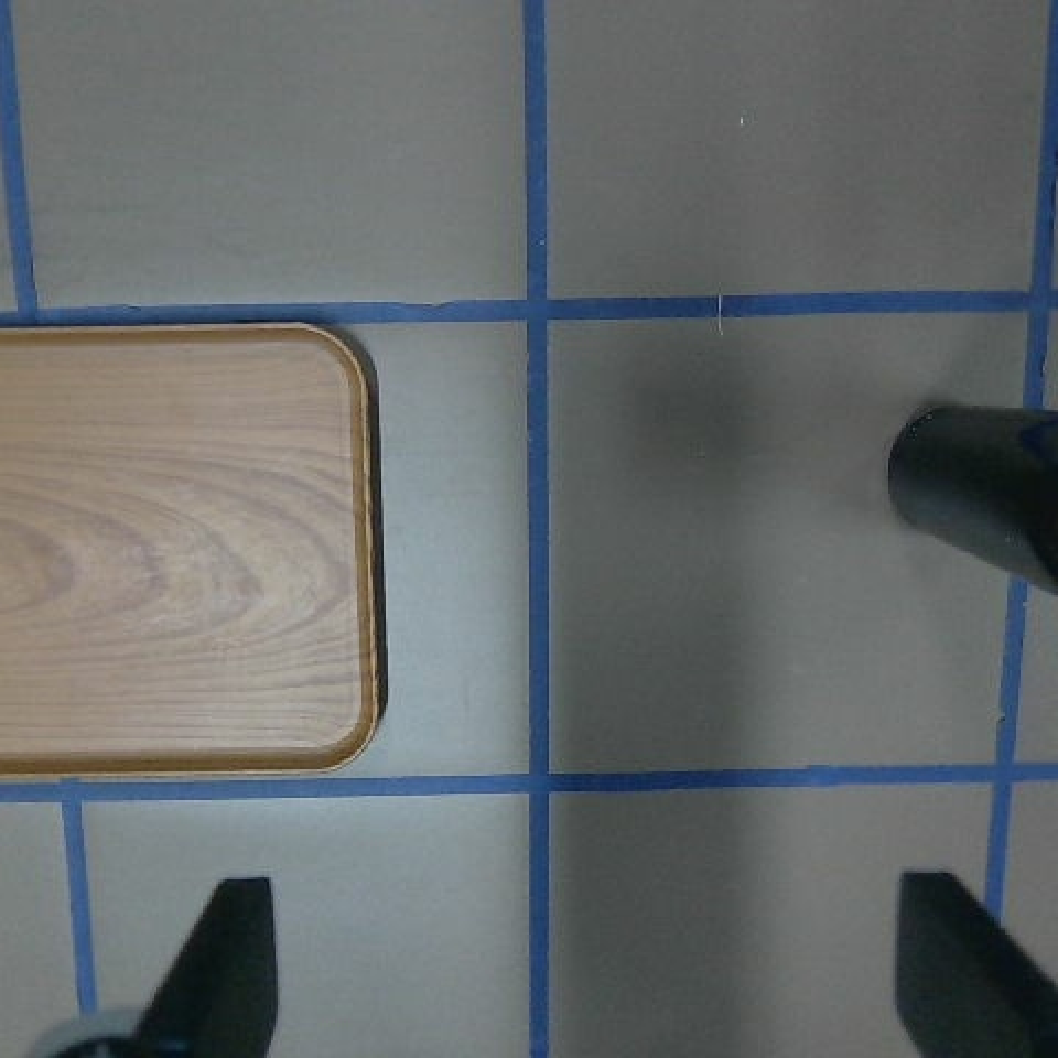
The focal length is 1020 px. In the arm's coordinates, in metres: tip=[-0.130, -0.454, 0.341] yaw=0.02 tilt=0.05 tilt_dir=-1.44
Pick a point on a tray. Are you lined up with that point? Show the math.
Tray: pixel (84, 549)
Where the gripper would land: (520, 536)
Offset right in the picture ≈ -0.216 m
Offset up in the picture ≈ -0.004 m
Picture right, in the arm's axes = (cos(yaw), sin(yaw)) = (cos(0.02), sin(0.02)) = (1.000, 0.020)
Picture up, in the arm's axes = (-sin(yaw), cos(yaw)) = (-0.020, 1.000)
Move = offset right · picture right + offset up · picture up = -0.216 · (1.000, 0.020) + (-0.004) · (-0.020, 1.000) = (-0.216, -0.008) m
New position = tip + move = (-0.130, -0.454) + (-0.216, -0.008) = (-0.346, -0.462) m
Length of the move = √((-0.216)² + (-0.008)²) = 0.216 m
Lined up (within 0.02 m)? 0.216 ≥ 0.02, so no
